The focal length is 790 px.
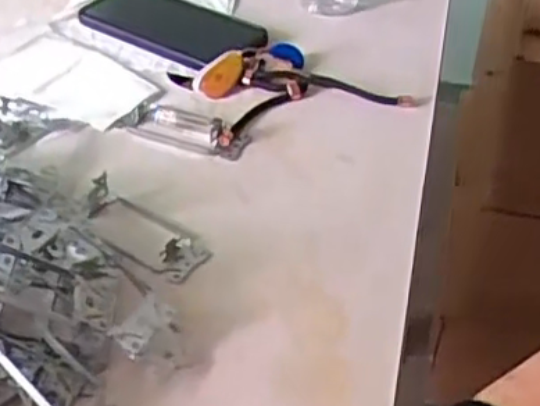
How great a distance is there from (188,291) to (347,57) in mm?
312

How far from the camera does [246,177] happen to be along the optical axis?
0.546 metres

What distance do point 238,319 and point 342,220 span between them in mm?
104

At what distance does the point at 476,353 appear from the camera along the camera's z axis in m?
1.211

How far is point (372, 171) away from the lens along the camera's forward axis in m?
0.541

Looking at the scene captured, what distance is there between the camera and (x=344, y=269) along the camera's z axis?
0.483 metres

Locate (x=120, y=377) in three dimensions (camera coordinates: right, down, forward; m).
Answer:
(-0.078, 0.091, 0.412)

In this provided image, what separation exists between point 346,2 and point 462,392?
758 mm

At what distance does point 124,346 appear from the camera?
1.363 feet

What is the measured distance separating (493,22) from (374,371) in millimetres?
794

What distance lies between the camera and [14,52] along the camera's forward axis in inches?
25.76

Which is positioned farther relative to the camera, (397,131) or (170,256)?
(397,131)

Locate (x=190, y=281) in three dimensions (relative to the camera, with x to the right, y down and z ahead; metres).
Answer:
(-0.047, 0.047, 0.469)

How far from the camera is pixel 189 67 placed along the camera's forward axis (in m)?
0.635

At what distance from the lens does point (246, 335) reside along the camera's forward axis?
1.457ft

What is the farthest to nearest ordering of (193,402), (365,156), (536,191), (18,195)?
(536,191) → (365,156) → (18,195) → (193,402)

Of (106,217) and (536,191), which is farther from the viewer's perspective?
(536,191)

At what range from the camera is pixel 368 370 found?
426mm

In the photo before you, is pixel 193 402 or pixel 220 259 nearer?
pixel 193 402

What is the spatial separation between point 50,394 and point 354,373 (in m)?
0.160

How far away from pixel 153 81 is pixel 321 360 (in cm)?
29.0

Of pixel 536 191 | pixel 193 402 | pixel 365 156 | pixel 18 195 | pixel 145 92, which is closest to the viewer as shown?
pixel 193 402

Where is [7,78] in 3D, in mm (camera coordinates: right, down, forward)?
(-215, -102, 649)
